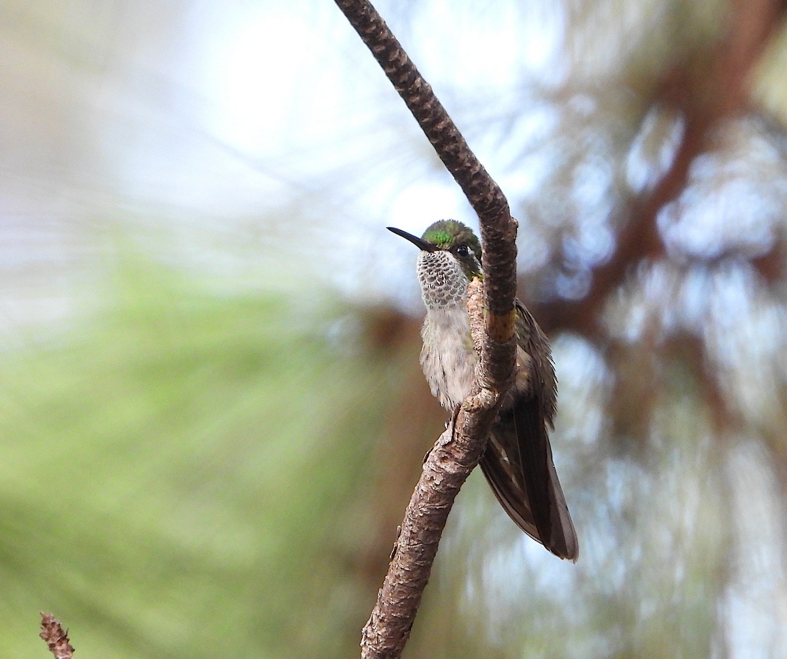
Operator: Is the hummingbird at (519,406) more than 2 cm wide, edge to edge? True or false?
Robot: true
